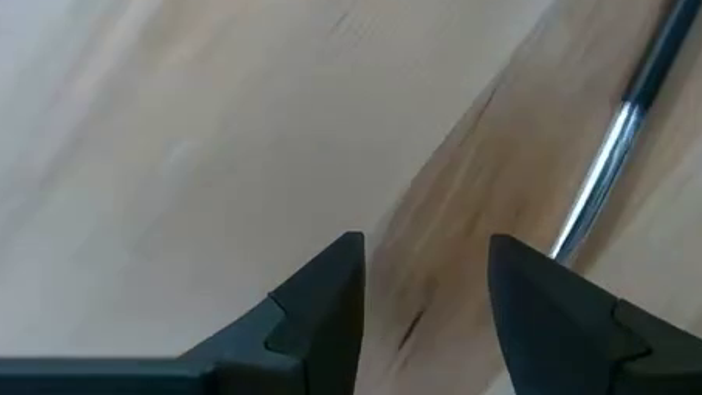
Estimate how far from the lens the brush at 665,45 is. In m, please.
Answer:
0.101
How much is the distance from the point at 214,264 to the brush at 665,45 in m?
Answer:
0.110
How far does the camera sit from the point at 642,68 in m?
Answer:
0.102
